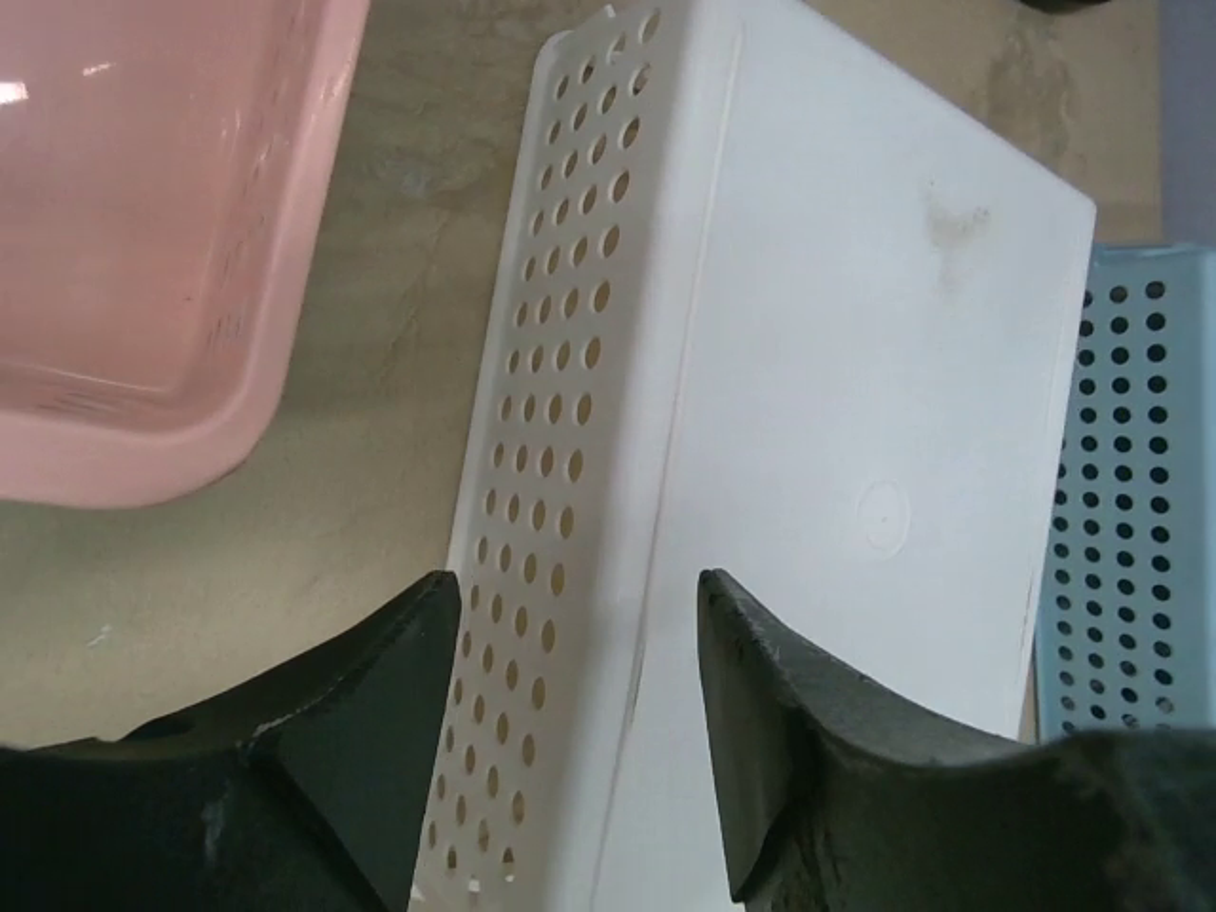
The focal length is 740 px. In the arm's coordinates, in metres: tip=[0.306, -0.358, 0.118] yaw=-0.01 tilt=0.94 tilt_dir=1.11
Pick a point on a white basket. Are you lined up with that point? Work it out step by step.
White basket: pixel (779, 346)
Spot straight below the gripper: (422, 535)
Error right in the picture ≈ 0.068 m
Error up in the picture ≈ 0.056 m
Picture right, in the arm's axes = (cos(yaw), sin(yaw)) = (cos(-0.01), sin(-0.01)) = (1.000, -0.010)
Picture up, in the arm's axes = (-sin(yaw), cos(yaw)) = (0.010, 1.000)
Move = error right * picture right + error up * picture up = 0.068 * (1.000, -0.010) + 0.056 * (0.010, 1.000) = (0.069, 0.055) m
Goal = tip + move = (0.306, -0.358) + (0.069, 0.055) = (0.375, -0.303) m
Distance to move = sqrt(0.069^2 + 0.055^2) = 0.088 m
Lined up (within 0.02 m)? 0.088 >= 0.02, so no
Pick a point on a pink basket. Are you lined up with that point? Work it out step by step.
Pink basket: pixel (171, 128)
Spot straight below the gripper: (422, 535)
Error right in the picture ≈ -0.070 m
Error up in the picture ≈ 0.112 m
Picture right, in the arm's axes = (cos(yaw), sin(yaw)) = (cos(-0.01), sin(-0.01)) = (1.000, -0.010)
Picture up, in the arm's axes = (-sin(yaw), cos(yaw)) = (0.010, 1.000)
Move = error right * picture right + error up * picture up = -0.070 * (1.000, -0.010) + 0.112 * (0.010, 1.000) = (-0.069, 0.113) m
Goal = tip + move = (0.306, -0.358) + (-0.069, 0.113) = (0.237, -0.245) m
Distance to move = sqrt((-0.069)^2 + 0.113^2) = 0.132 m
Lined up (within 0.02 m)? 0.132 >= 0.02, so no
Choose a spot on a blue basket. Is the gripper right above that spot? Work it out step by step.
Blue basket: pixel (1125, 608)
Spot straight below the gripper: (422, 535)
Error right in the picture ≈ 0.355 m
Error up in the picture ≈ -0.052 m
Picture right, in the arm's axes = (cos(yaw), sin(yaw)) = (cos(-0.01), sin(-0.01)) = (1.000, -0.010)
Picture up, in the arm's axes = (-sin(yaw), cos(yaw)) = (0.010, 1.000)
Move = error right * picture right + error up * picture up = 0.355 * (1.000, -0.010) + (-0.052) * (0.010, 1.000) = (0.354, -0.056) m
Goal = tip + move = (0.306, -0.358) + (0.354, -0.056) = (0.660, -0.414) m
Distance to move = sqrt(0.354^2 + (-0.056)^2) = 0.358 m
Lined up (within 0.02 m)? 0.358 >= 0.02, so no
